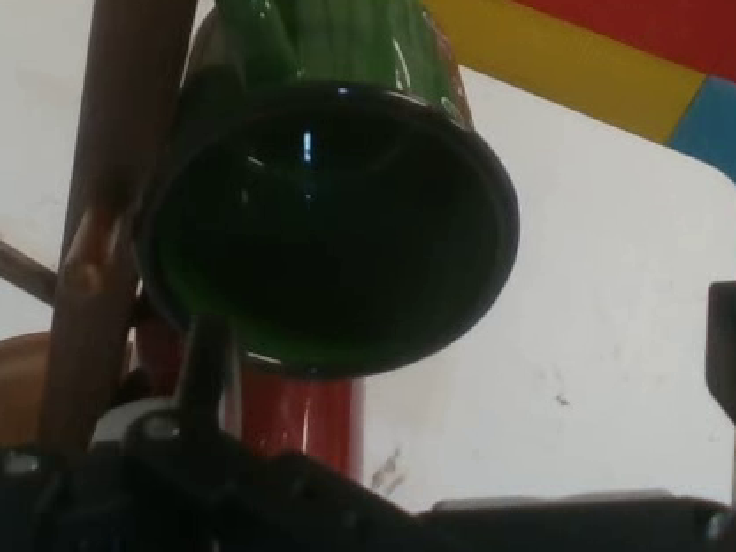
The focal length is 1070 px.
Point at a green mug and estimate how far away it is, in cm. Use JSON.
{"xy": [329, 207], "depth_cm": 30.7}
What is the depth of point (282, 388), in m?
0.332
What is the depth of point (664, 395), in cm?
53.4
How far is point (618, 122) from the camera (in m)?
0.991
